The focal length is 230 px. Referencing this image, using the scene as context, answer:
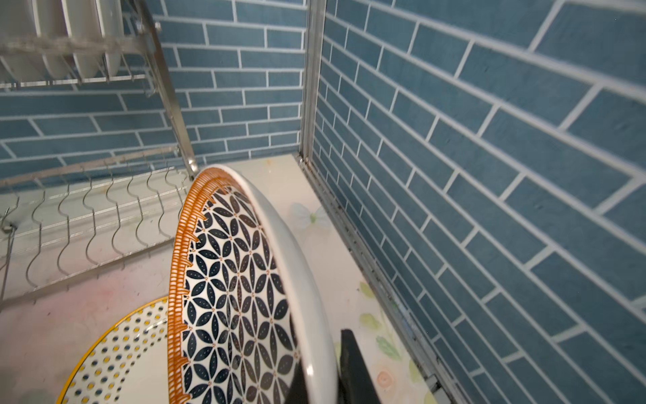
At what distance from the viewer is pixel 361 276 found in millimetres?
474

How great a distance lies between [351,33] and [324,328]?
1.775 ft

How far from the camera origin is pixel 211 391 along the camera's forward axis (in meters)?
0.18

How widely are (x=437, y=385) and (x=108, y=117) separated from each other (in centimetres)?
82.2

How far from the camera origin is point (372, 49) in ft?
1.37

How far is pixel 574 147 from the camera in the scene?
205 mm

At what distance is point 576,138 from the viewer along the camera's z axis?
7.98 inches

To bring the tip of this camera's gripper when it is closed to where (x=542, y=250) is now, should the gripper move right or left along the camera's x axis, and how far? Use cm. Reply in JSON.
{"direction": "right", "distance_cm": 23.1}

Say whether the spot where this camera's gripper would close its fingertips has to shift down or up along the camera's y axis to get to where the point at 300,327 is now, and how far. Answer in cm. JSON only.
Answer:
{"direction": "up", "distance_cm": 1.9}

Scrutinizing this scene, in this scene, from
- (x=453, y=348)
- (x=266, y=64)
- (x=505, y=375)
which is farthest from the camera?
(x=266, y=64)

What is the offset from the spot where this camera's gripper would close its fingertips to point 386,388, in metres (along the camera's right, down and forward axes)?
(0.092, 0.207, 0.255)

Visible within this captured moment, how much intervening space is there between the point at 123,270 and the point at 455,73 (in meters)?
0.60

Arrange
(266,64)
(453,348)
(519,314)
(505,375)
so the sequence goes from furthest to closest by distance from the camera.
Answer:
1. (266,64)
2. (453,348)
3. (505,375)
4. (519,314)

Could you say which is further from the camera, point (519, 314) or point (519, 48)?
point (519, 314)

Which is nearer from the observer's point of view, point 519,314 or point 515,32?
point 515,32

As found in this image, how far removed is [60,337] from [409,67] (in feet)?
2.10

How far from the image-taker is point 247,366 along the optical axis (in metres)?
0.16

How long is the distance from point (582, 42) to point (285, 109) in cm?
59.7

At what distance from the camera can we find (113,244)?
43.7 centimetres

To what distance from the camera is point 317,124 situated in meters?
0.69

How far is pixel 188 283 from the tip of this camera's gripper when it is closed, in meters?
0.16

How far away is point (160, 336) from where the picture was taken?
0.34 metres

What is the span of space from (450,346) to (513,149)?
31.0 centimetres

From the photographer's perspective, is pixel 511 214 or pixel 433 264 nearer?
pixel 511 214

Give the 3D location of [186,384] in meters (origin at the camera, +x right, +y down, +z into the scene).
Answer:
(-0.113, 0.132, 0.183)

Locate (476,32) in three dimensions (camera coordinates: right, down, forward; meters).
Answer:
(0.170, -0.186, 0.256)

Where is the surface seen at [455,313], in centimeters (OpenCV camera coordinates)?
(20.6, 15.5, 36.2)
